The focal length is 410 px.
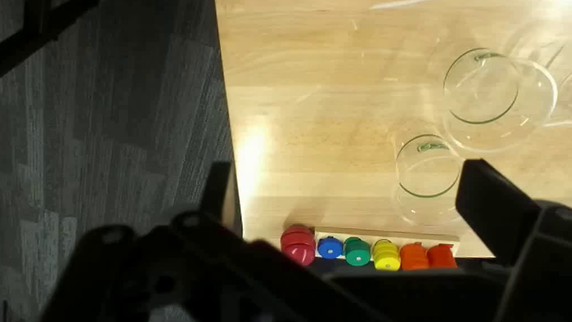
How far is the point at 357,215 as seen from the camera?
0.600 meters

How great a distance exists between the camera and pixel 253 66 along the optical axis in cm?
47.6

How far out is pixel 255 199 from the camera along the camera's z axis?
0.594m

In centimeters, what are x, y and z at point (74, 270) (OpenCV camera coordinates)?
(-4.7, 2.4, 9.2)

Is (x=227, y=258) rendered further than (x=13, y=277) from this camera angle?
No

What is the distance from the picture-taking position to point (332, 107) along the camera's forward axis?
0.501m

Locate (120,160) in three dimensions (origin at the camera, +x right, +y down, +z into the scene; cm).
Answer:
(-69.6, -0.2, 173.2)

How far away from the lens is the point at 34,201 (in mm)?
1906

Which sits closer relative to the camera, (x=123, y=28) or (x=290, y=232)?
(x=290, y=232)

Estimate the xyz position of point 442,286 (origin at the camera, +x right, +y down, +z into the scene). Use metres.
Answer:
(0.035, 0.028, 0.091)

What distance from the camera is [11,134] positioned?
1.685 metres

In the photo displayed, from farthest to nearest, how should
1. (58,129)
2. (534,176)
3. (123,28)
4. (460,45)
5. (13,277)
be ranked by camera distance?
(13,277) → (58,129) → (123,28) → (534,176) → (460,45)

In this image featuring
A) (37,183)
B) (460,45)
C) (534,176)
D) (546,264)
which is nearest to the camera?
(546,264)

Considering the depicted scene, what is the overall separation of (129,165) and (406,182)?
144.6 centimetres

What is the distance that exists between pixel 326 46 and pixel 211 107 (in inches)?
44.94

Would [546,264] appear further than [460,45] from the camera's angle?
No

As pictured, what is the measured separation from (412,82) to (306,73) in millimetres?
123

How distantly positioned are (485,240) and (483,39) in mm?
369

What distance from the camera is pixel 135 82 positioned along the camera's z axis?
1.510 m

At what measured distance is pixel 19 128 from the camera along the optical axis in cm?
166.8

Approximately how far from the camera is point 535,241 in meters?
0.097

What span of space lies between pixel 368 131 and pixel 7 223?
6.937 feet

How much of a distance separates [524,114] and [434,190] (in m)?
0.144
